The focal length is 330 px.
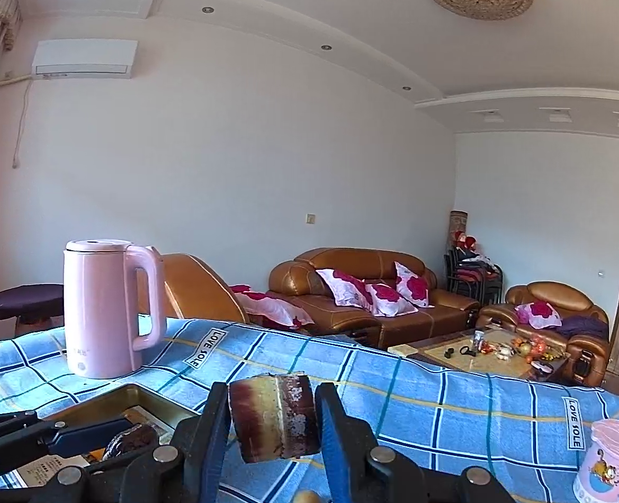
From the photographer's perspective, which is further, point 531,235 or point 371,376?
point 531,235

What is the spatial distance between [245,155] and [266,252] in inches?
33.51

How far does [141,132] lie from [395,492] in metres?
2.570

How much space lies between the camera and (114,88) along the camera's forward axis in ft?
6.303

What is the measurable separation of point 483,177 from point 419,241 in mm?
1453

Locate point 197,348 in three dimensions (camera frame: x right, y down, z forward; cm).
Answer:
(-19.2, 16.4, 51.6)

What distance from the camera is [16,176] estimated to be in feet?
5.054

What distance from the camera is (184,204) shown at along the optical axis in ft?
7.638

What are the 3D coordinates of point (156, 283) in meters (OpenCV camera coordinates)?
(-0.229, 0.043, 0.449)

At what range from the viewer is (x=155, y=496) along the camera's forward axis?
50mm

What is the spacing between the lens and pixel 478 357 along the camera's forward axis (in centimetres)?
155.8

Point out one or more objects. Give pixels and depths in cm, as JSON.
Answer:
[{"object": "blue plaid cloth", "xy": [451, 409], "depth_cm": 38.2}]

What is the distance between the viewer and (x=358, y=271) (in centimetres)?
296.1

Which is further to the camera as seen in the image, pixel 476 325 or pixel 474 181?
pixel 474 181

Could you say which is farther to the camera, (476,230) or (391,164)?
(476,230)

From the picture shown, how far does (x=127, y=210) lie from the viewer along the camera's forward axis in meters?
2.079

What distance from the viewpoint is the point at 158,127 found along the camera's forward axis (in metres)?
2.163

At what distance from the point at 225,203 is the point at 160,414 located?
232.4 cm
